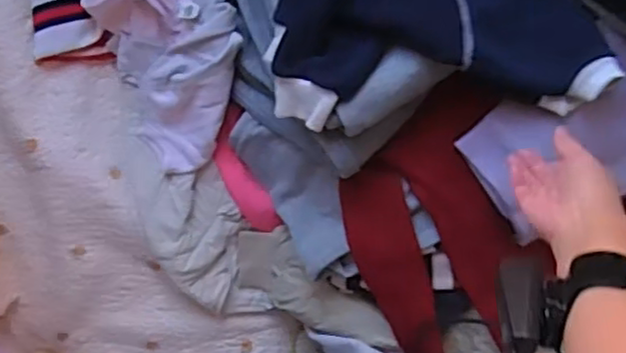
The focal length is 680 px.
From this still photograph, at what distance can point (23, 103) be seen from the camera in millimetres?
924

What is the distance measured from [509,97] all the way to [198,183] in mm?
429

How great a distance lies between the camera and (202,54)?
33.88 inches

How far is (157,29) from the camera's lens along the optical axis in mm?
899

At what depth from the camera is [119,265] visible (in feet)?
3.16

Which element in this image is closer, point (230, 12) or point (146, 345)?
point (230, 12)

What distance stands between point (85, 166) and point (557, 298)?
67.5cm

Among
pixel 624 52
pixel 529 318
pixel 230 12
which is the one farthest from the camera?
pixel 230 12

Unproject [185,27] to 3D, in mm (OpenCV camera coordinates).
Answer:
(-167, -195, 865)

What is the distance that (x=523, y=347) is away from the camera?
0.45m

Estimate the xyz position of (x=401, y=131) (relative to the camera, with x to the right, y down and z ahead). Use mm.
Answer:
(100, -53, 771)

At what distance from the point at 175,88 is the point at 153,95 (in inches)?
1.73

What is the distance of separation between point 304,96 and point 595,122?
31.2 cm

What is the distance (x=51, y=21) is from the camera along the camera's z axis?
35.33 inches

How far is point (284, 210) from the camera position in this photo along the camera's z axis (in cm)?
89.4

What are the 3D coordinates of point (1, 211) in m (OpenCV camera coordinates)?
(-0.442, 0.047, 0.964)

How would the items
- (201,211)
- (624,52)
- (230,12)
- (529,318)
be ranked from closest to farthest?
(529,318), (624,52), (230,12), (201,211)

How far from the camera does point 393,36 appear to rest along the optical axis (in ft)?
2.38

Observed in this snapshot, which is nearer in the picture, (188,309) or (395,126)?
(395,126)

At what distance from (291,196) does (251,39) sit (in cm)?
20.7

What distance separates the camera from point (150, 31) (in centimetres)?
89.7

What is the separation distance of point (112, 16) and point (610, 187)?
66.2 centimetres

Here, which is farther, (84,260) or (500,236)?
(84,260)
